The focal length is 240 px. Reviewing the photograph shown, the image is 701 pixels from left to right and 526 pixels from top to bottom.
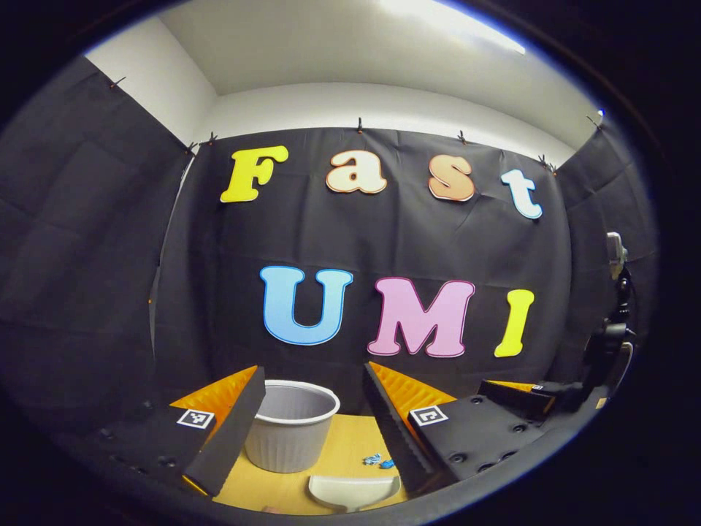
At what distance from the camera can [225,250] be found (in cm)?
67.5

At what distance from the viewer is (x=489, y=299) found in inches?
24.92

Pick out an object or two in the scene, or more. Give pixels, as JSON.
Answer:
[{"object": "bin", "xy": [292, 427]}, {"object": "trash", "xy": [377, 459]}, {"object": "dustpan", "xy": [354, 492]}]

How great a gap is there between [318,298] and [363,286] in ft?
0.436

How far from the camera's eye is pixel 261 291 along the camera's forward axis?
0.651m

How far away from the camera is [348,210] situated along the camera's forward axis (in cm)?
69.1

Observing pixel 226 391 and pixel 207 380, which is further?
pixel 207 380

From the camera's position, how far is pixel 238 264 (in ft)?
2.178

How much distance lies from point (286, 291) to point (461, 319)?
527 millimetres

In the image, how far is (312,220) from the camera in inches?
26.78

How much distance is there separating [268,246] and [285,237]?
63 mm

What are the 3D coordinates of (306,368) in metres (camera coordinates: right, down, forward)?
(-0.120, 0.357, 0.621)

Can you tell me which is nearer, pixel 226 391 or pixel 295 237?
pixel 226 391

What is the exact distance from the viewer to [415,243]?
0.653 metres

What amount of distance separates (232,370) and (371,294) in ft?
1.755

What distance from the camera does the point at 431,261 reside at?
64.6cm

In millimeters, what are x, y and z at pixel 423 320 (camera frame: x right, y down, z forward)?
(213, 180, 624)
